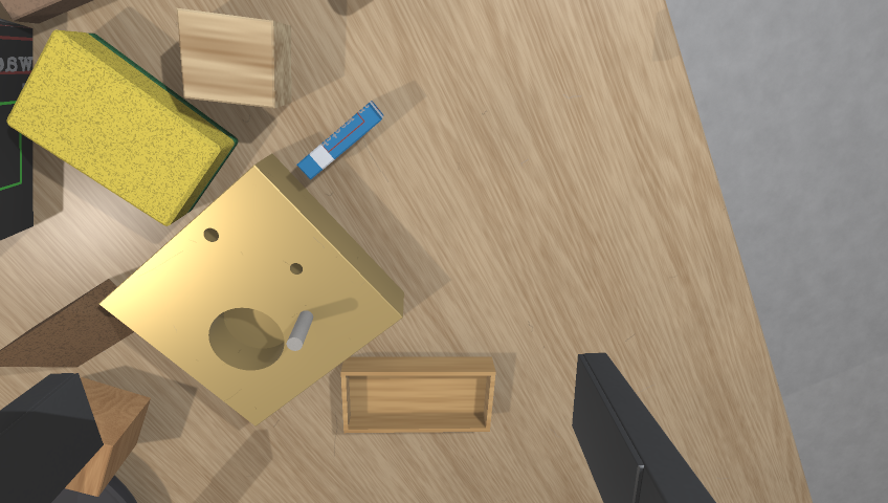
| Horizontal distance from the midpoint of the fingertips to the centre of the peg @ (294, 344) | 8.7 centimeters |
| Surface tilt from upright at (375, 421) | 0° |
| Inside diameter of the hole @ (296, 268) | 0.7 centimeters |
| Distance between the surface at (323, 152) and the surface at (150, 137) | 8.8 centimeters |
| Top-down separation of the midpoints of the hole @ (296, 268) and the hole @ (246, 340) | 5.9 centimeters |
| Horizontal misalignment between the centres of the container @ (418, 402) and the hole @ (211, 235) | 17.6 centimeters |
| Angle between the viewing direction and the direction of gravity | 22° |
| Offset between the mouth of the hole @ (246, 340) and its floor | 2.4 centimeters |
